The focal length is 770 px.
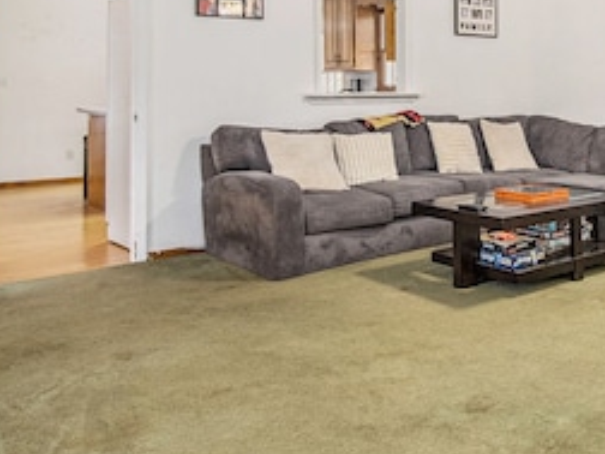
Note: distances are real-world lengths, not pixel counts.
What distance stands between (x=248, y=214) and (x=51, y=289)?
1063 millimetres

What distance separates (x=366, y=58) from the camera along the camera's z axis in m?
8.13

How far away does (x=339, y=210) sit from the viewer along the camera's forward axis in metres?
4.55

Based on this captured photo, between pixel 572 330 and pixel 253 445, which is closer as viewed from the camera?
pixel 253 445

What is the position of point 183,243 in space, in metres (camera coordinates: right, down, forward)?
(-0.72, 0.09, 5.33)

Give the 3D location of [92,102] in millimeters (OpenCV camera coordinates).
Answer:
(-2354, -1489, 9630)

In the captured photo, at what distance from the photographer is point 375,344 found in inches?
128

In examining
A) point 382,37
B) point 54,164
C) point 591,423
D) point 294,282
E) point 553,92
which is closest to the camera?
point 591,423

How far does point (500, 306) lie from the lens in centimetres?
369

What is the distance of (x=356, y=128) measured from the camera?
5545 millimetres

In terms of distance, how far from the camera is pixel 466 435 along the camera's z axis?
237 cm

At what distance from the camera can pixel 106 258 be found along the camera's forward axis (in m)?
5.40

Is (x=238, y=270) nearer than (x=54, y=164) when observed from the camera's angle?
Yes

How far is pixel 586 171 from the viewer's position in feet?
18.8

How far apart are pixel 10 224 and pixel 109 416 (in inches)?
174

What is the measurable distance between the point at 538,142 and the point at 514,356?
3.62 m

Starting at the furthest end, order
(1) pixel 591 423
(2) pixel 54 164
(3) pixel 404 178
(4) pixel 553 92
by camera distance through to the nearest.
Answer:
(2) pixel 54 164
(4) pixel 553 92
(3) pixel 404 178
(1) pixel 591 423

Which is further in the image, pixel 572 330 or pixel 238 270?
pixel 238 270

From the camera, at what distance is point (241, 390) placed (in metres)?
2.90

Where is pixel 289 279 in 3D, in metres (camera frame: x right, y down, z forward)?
(-0.05, 0.28, 4.42)

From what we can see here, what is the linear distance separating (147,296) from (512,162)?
3.00 meters

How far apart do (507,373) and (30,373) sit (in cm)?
177

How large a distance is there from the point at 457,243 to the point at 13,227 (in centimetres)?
402
